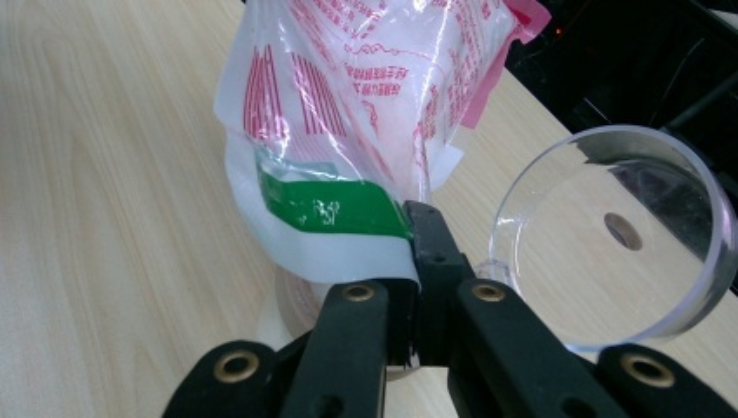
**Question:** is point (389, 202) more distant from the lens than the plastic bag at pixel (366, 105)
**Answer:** no

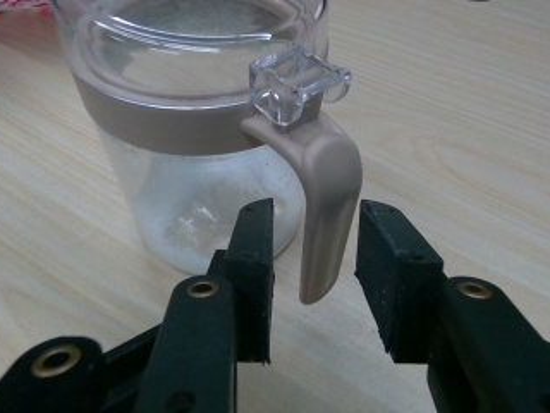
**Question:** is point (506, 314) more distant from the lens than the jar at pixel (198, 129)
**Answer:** no

